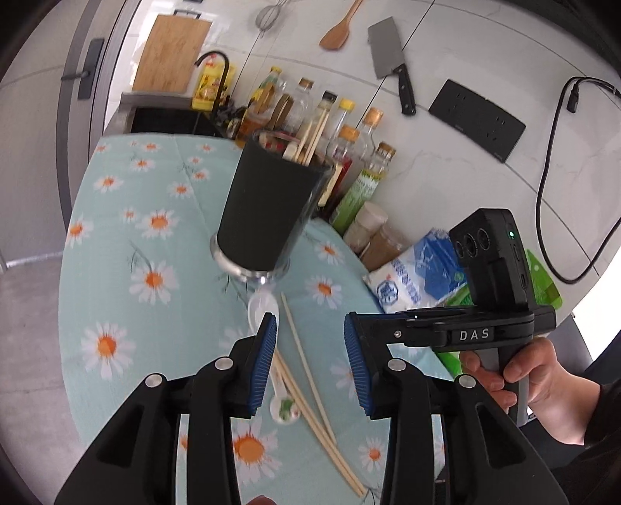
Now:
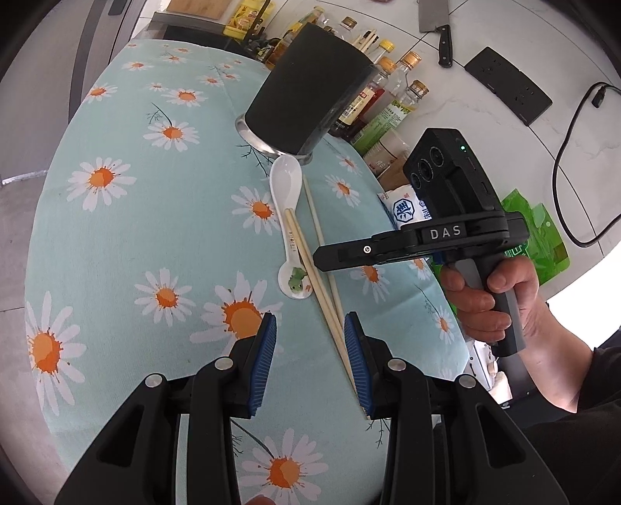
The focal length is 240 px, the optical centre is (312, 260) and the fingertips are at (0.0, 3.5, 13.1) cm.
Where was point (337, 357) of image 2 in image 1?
[328, 459]
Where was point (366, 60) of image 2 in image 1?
[318, 171]
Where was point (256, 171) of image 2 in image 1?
[237, 305]
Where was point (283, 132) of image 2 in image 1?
[255, 251]
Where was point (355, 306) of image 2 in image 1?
[342, 413]
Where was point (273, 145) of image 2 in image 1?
[248, 268]
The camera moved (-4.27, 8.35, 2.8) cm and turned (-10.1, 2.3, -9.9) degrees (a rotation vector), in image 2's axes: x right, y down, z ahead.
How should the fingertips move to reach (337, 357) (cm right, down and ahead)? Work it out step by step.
Match in image 1: (328, 459)
Lens distortion: too large to triangulate
Depth ≈ 17.7 cm
Right of the camera ≈ 2.0 cm
Down from the camera ≈ 7.6 cm
From the fingertips = (right, down, depth) - fingertips = (2.0, 7.6, 17.7) - (0.0, 3.5, 13.1) = (2.0, 4.1, 4.6) cm
Between the fingers? no
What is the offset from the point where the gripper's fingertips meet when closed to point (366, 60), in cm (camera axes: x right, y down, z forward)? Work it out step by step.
Match in image 1: (318, 171)
Lens distortion: too large to triangulate
Depth ≈ 18.0 cm
Right of the camera ≈ 5.7 cm
Down from the camera ≈ -20.6 cm
From the fingertips = (right, down, depth) - fingertips = (5.7, -20.6, 18.0) - (0.0, 3.5, 13.1) = (5.7, -24.1, 4.9) cm
Between the fingers? no
